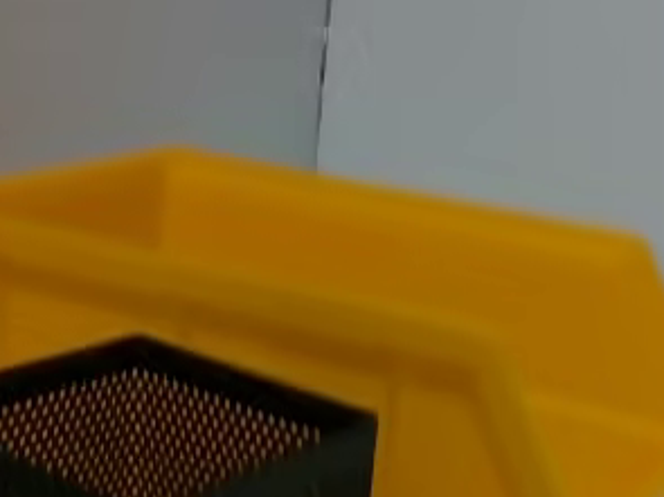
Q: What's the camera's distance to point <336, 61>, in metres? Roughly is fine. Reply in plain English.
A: The estimated depth of point <336, 61> from the camera is 0.78 metres.
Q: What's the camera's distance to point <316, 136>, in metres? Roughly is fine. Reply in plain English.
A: The estimated depth of point <316, 136> from the camera is 0.80 metres.
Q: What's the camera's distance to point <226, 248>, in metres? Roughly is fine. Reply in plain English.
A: The estimated depth of point <226, 248> from the camera is 0.54 metres.
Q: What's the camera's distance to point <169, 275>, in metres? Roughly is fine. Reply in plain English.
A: The estimated depth of point <169, 275> from the camera is 0.39 metres.
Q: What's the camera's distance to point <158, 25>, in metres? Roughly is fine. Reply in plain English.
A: The estimated depth of point <158, 25> from the camera is 0.66 metres.
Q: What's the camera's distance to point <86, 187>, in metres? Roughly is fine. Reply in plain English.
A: The estimated depth of point <86, 187> from the camera is 0.50 metres.
